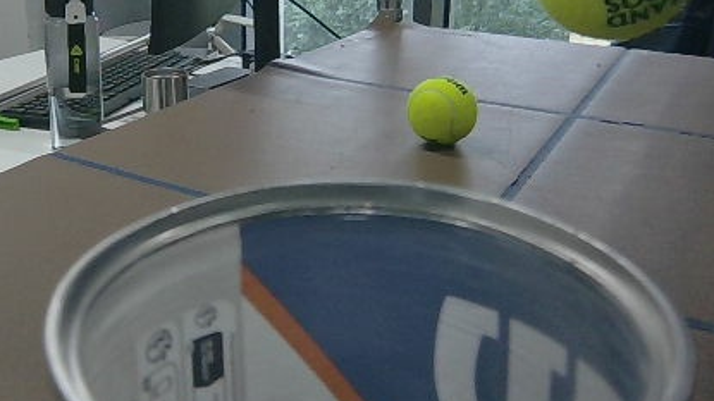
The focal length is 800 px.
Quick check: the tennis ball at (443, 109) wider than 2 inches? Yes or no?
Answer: Yes.
